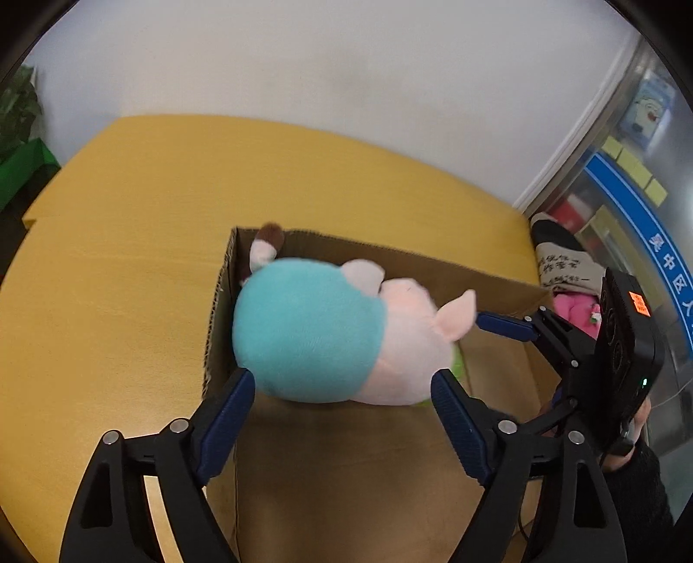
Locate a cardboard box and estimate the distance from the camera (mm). 433,269, 250 millimetres
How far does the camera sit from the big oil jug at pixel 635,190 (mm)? No big oil jug in this image.
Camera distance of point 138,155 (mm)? Roughly 301 millimetres.
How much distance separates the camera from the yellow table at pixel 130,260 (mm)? Roughly 213 millimetres.
